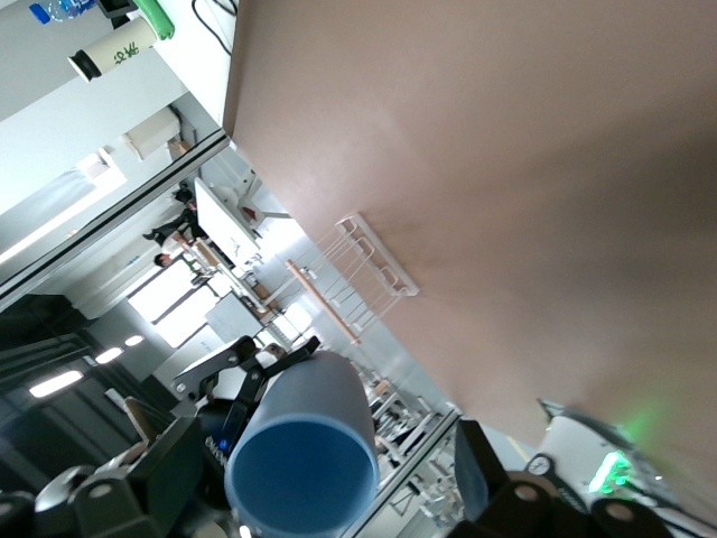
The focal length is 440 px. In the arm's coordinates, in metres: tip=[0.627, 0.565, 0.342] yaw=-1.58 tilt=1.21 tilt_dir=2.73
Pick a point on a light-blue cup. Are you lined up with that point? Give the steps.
Light-blue cup: at (280, 498)
Where the gripper would land if it went straight down: right of the image
Gap right in the image: about -0.007 m
Gap up in the image: about -0.156 m
Image right, in the arm's axes = (cos(yaw), sin(yaw)) = (cos(-1.58), sin(-1.58)) = (-0.009, -1.000)
Image up, in the arm's axes = (-sin(yaw), cos(yaw)) = (1.000, -0.009)
Move = gap right * image right + gap up * image up = -0.007 * (-0.009, -1.000) + (-0.156) * (1.000, -0.009) = (-0.156, 0.008) m
New position = tip + move = (0.627, 0.565) + (-0.156, 0.008) = (0.471, 0.573) m
Distance to move = sqrt((-0.156)^2 + 0.008^2) = 0.156 m
Lined up (within 0.02 m)? 0.156 >= 0.02, so no
